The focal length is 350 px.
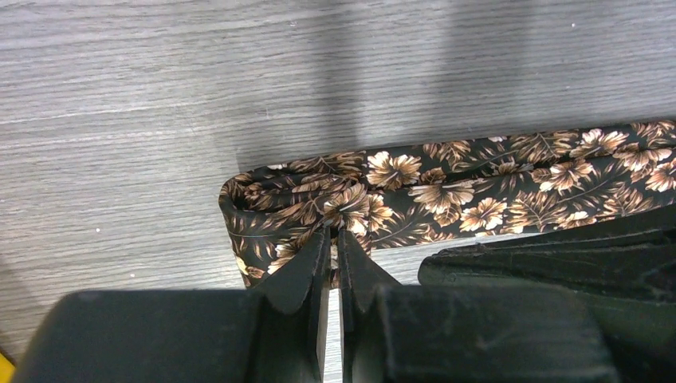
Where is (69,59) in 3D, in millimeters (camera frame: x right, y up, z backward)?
(-96, 48, -122)

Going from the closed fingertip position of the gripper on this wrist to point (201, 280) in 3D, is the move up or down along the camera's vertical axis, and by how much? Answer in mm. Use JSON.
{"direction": "down", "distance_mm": 28}

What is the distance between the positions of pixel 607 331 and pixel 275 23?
135mm

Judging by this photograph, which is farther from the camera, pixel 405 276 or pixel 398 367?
pixel 405 276

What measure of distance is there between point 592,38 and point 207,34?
6.02 inches

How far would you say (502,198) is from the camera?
0.163m

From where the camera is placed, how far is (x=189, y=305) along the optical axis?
3.3 centimetres

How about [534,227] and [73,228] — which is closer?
[73,228]

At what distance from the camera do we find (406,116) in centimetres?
14.8

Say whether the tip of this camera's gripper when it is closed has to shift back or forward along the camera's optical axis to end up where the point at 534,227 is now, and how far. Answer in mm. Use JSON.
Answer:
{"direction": "forward", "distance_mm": 31}

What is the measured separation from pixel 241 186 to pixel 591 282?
4.73 inches

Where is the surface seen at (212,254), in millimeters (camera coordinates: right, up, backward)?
(-63, -30, -173)

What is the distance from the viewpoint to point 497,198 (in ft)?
0.534

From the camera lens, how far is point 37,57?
4.73 inches

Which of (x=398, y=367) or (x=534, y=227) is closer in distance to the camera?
(x=398, y=367)

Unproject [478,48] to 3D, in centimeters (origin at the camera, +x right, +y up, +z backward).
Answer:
(5.6, 5.8, -13.7)

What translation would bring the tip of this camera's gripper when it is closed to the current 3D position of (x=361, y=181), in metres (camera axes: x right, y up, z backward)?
(0.013, 0.023, -0.008)

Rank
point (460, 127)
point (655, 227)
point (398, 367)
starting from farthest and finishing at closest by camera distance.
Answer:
1. point (460, 127)
2. point (655, 227)
3. point (398, 367)

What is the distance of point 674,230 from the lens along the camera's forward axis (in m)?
0.078

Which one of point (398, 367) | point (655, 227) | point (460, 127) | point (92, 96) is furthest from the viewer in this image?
point (460, 127)

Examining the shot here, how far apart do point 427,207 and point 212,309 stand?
14.0 cm

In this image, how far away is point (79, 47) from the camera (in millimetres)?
120

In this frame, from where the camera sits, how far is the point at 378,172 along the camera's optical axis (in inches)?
6.12

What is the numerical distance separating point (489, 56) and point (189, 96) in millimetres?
121

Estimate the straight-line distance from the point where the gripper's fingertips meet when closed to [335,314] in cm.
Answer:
8.1

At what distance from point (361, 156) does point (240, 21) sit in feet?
0.230

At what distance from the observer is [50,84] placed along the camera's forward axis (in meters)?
0.125
